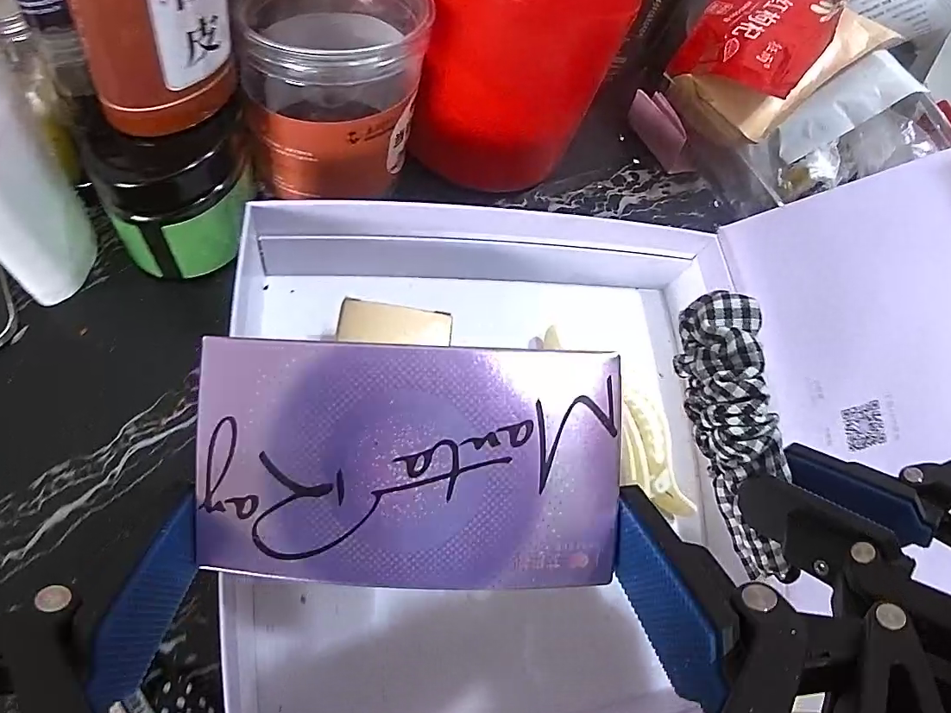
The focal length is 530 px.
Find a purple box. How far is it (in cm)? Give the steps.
Pixel: (407, 459)
Opposite edges: (403, 589), (412, 345)
Apparent span = √((412 − 403)² + (589 − 345)²) = 244 px
Real span ≈ 4.9 cm
Depth = focal length × real span / apparent span = 530 × 4.9 / 244 = 10.6 cm
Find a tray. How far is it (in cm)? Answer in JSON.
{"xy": [454, 247], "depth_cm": 23.4}
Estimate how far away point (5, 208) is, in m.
0.167
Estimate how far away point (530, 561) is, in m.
0.097
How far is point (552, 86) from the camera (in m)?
0.216
